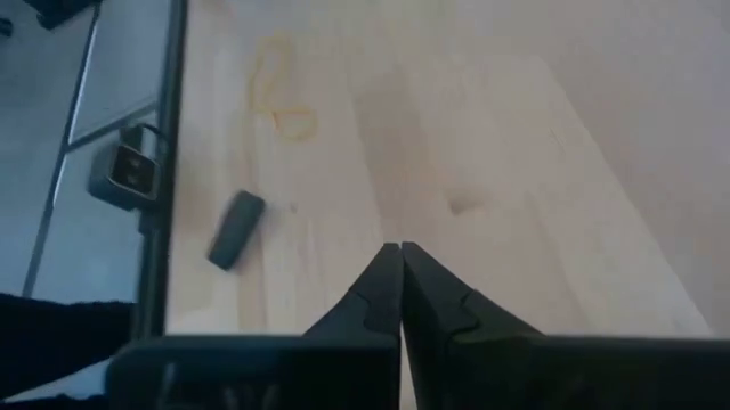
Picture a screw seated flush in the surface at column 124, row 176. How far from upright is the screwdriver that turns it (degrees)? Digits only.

85

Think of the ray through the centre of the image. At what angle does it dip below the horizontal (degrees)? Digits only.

58

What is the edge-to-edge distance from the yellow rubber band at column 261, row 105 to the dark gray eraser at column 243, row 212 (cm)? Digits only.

7.0

